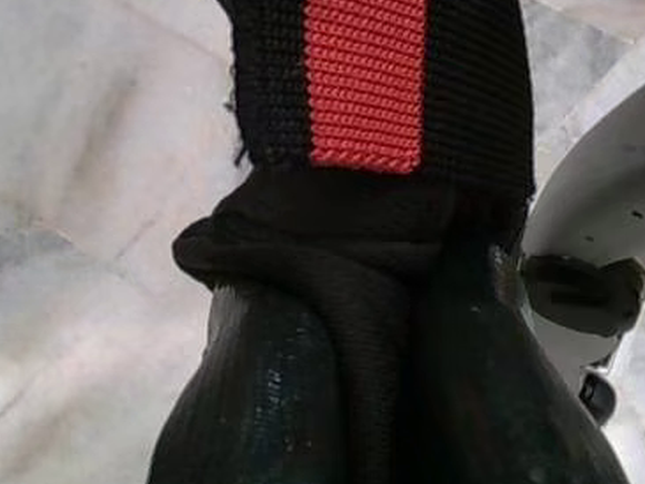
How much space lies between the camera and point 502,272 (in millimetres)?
80

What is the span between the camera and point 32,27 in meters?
1.001

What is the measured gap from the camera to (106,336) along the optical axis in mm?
846

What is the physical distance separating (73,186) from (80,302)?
0.518ft

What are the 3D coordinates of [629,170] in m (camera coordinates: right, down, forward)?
(0.143, -0.034, 0.338)

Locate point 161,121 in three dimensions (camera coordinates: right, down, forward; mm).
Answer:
(-215, -161, 946)

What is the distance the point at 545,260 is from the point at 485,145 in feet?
1.151

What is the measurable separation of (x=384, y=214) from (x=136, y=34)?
1.002m

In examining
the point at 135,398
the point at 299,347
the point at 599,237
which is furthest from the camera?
the point at 135,398

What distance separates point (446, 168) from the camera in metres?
0.078

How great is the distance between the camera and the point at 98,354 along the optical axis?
33.02 inches

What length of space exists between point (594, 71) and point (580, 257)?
2.238ft

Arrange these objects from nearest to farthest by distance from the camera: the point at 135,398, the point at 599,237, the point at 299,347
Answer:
the point at 299,347
the point at 599,237
the point at 135,398

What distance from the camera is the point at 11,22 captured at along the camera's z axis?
1005 mm

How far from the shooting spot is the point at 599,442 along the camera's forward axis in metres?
0.063

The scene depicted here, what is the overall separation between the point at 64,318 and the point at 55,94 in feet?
1.041

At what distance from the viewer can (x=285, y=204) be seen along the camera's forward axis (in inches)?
3.01

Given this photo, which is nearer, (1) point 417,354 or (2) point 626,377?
(1) point 417,354

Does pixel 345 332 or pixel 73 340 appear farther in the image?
pixel 73 340

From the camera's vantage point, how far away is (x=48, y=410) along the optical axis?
0.815m

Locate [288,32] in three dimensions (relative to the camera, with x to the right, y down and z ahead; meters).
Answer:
(-0.003, -0.020, 0.069)

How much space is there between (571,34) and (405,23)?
1.036 metres
